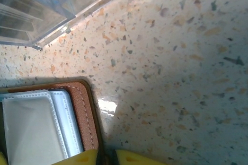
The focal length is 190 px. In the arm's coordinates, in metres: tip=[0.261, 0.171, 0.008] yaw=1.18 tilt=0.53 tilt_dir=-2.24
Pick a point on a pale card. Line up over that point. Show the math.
Pale card: pixel (32, 135)
Where the gripper would land: (106, 158)
Gap right in the picture ≈ -0.046 m
Gap up in the picture ≈ 0.003 m
Picture right, in the arm's axes = (cos(yaw), sin(yaw)) = (cos(1.18), sin(1.18)) = (0.381, 0.925)
Picture up, in the arm's axes = (-sin(yaw), cos(yaw)) = (-0.925, 0.381)
Move = gap right * picture right + gap up * picture up = -0.046 * (0.381, 0.925) + 0.003 * (-0.925, 0.381) = (-0.020, -0.041) m
Target = tip + move = (0.261, 0.171) + (-0.020, -0.041) = (0.241, 0.130) m
Distance to move = sqrt((-0.020)^2 + (-0.041)^2) = 0.046 m
Lined up to begin with (within 0.02 m)? 0.046 >= 0.02, so no
